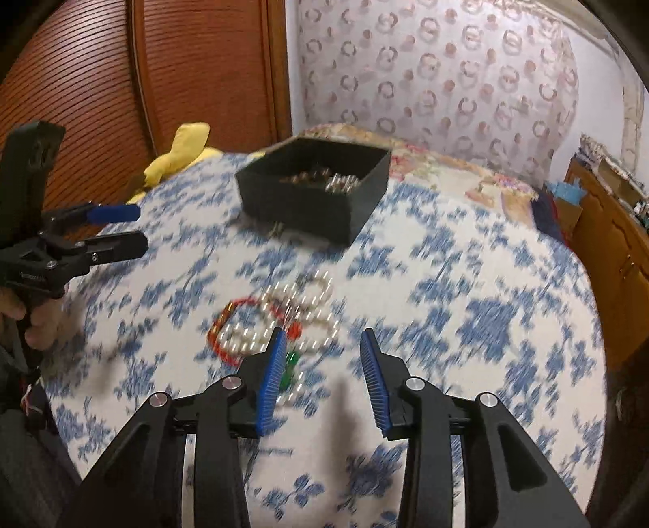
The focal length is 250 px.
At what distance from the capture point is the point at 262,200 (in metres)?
0.237

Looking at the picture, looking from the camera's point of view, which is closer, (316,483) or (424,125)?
(316,483)

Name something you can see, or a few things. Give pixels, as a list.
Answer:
- pearl strand [302,303]
- red bead bracelet [227,325]

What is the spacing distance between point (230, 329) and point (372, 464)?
13.3 cm

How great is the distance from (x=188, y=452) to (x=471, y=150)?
7.219ft

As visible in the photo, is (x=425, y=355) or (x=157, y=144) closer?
(x=425, y=355)

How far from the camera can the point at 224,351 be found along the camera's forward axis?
0.527ft

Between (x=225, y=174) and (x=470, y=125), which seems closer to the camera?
(x=225, y=174)

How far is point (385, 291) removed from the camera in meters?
0.193

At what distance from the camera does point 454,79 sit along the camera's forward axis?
1225 millimetres

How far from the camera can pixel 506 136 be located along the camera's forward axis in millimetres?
1299

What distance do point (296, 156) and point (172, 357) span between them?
278mm

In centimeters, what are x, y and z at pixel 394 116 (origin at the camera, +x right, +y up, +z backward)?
(57.7, 127.2, -167.8)

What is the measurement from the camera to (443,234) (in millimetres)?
239

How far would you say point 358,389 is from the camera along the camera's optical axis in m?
0.142

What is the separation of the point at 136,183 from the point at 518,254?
2.616ft

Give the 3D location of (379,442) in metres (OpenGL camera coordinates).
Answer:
(0.032, -0.096, -0.118)

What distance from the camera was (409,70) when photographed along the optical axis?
52.69 inches
